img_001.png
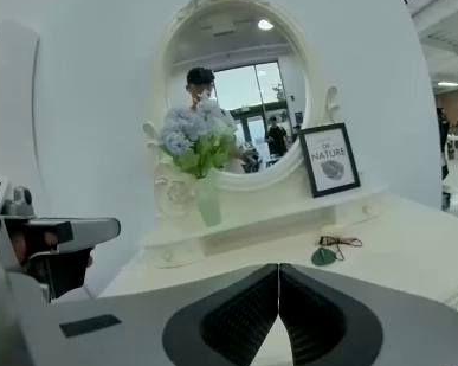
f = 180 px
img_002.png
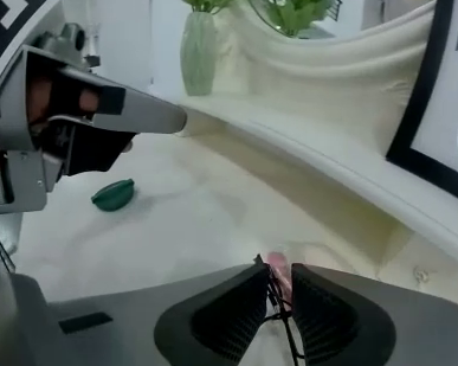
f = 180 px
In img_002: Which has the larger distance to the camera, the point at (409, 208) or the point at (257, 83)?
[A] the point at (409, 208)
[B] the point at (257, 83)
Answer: B
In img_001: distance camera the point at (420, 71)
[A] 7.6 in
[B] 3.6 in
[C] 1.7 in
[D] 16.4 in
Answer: D
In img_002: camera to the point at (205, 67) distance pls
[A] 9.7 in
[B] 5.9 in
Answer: A
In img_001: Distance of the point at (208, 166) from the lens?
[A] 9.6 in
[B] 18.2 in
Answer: B
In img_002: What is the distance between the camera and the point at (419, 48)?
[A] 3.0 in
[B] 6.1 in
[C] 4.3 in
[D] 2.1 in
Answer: A
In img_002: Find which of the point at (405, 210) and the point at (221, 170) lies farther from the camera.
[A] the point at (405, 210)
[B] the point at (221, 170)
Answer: B
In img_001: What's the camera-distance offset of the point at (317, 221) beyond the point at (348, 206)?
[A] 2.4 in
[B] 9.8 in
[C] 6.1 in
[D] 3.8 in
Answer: D
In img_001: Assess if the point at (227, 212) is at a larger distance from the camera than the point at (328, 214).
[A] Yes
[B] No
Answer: A
